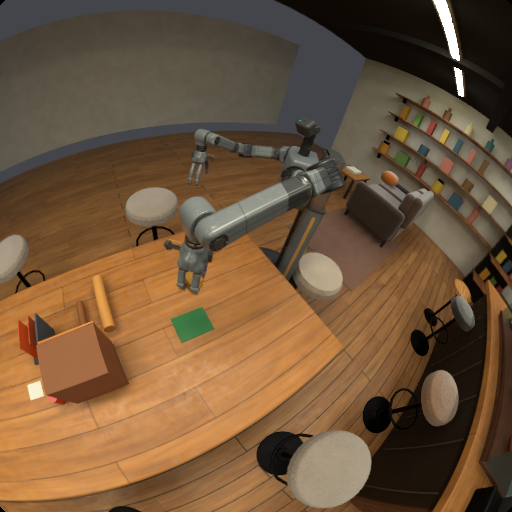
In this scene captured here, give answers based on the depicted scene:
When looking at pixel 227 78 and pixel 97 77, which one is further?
pixel 227 78

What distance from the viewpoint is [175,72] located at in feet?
12.624

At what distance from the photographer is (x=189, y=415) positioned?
60.9cm

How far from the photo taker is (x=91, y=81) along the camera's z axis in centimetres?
272.9

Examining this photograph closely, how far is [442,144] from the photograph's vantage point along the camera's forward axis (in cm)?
273.9

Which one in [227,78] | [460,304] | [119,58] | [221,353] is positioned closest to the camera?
[221,353]

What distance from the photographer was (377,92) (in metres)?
3.590

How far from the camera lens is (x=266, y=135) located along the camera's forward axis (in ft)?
18.450

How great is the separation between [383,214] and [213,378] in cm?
294.5

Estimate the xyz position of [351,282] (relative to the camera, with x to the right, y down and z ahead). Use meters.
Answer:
(1.099, 0.305, 2.309)

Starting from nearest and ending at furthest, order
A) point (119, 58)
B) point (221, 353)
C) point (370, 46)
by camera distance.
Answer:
point (221, 353), point (370, 46), point (119, 58)

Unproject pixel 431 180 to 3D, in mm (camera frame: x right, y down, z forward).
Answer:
(3920, -1686, 3494)

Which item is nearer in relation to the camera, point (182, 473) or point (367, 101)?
point (182, 473)

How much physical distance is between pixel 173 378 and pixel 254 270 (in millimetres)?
673

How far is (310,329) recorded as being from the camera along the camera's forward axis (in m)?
0.973

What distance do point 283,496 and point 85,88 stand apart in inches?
281.67

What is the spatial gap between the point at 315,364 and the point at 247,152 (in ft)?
4.412

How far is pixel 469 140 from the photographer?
2372 millimetres

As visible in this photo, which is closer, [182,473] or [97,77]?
[182,473]

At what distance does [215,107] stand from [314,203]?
605.8 cm

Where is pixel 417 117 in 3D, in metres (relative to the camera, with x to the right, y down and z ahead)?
(3.449, -2.958, 3.013)

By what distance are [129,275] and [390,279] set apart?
2.948 m

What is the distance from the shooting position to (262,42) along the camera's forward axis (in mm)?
4195
